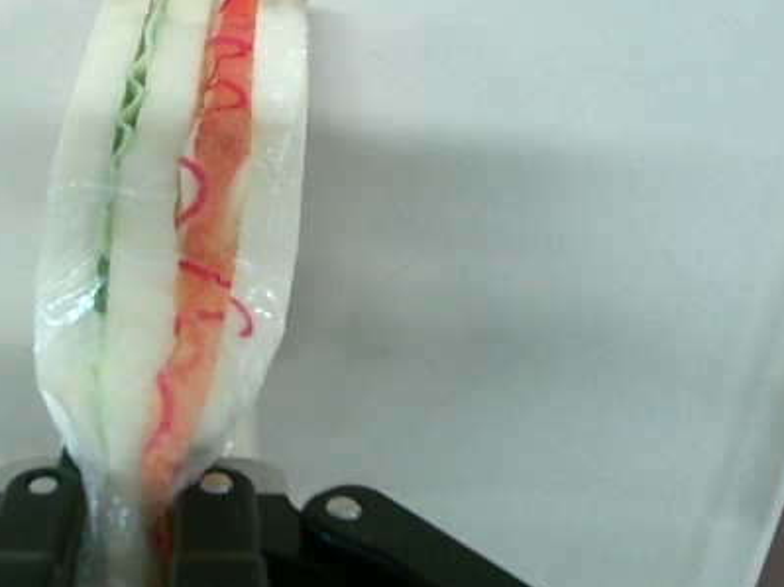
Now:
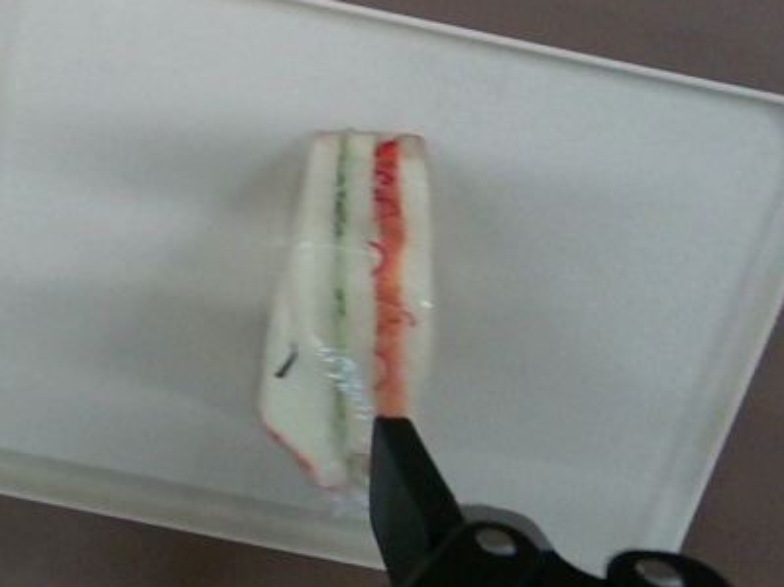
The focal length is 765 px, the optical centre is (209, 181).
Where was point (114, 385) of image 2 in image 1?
out of view
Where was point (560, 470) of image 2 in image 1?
[570, 482]
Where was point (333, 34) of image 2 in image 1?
out of view
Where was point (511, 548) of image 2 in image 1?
on the gripper
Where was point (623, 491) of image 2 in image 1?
[665, 506]
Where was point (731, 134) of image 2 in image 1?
out of view
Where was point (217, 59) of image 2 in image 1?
out of view
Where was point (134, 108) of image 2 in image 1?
out of view
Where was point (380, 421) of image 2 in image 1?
on the gripper
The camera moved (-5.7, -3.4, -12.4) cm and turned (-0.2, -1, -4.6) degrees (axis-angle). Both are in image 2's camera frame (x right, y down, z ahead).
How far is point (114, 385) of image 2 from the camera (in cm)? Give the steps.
Same point in image 1: out of view, so can't triangulate
Depth ≈ 37.1 cm
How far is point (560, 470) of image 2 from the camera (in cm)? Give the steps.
Same point in image 1: (570, 482)
Lens distortion: small
Corrected for the turn = (570, 482) rotated by (0.2, 1, 4.6) degrees = (560, 510)
Shift in y = 510 - 470 = 40 px
Pixels from centre = 510 - 181 = 329 px
Depth = (focal length · move down - pixels from centre · move ahead) / shift = (765 · (-3.4) - 329 · (-12.4)) / 40 = (-2601 - (-4079.6)) / 40 = 1478.6 / 40 = 37.0 cm
